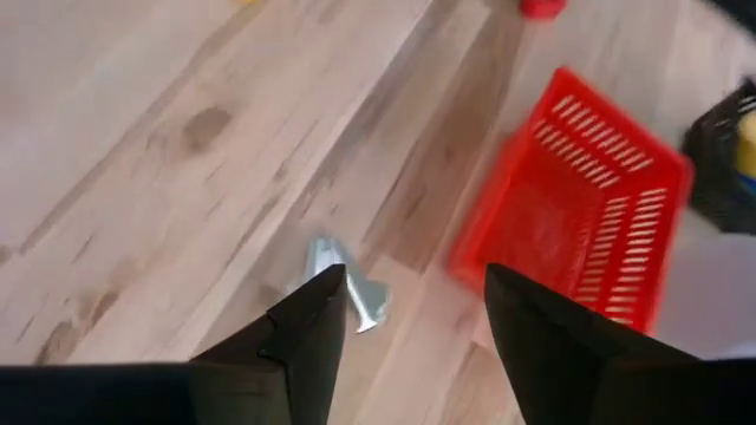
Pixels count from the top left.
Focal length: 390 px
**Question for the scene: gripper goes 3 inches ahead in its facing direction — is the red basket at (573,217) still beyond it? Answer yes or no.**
yes

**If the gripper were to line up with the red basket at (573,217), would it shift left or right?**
Right!

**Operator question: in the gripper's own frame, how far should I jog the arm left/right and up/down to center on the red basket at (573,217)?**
5.1 inches to the right, 1.8 inches down

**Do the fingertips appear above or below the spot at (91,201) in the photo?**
Below

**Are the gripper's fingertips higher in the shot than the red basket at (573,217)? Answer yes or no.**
No

